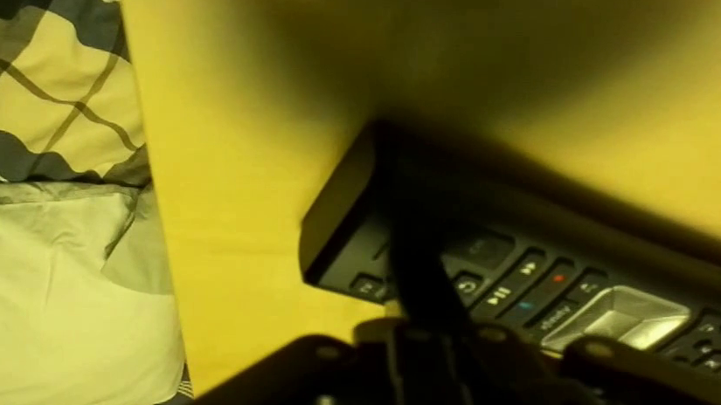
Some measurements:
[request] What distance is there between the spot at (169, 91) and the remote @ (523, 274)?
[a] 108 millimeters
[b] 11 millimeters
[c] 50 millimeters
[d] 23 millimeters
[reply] a
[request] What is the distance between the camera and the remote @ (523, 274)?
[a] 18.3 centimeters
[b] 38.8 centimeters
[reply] a
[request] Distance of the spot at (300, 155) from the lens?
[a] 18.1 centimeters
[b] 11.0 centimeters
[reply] a
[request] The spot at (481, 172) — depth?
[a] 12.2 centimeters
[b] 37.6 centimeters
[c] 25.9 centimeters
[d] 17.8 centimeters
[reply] d
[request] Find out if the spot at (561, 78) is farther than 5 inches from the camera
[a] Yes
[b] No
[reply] a
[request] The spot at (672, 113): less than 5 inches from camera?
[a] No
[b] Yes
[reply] a
